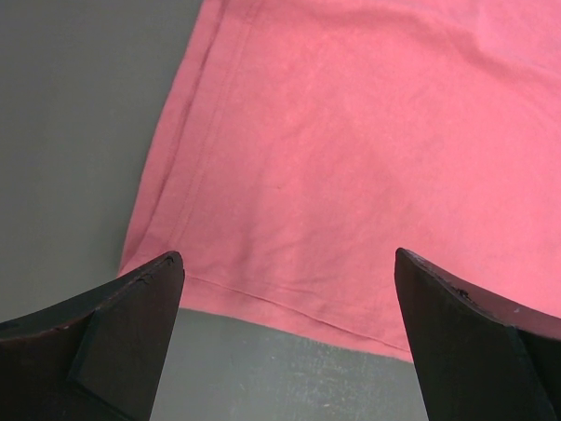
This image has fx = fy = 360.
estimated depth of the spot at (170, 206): 237 millimeters.
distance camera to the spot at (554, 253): 294 millimeters.
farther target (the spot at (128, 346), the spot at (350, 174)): The spot at (350, 174).
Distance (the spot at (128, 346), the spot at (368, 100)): 239 millimeters.
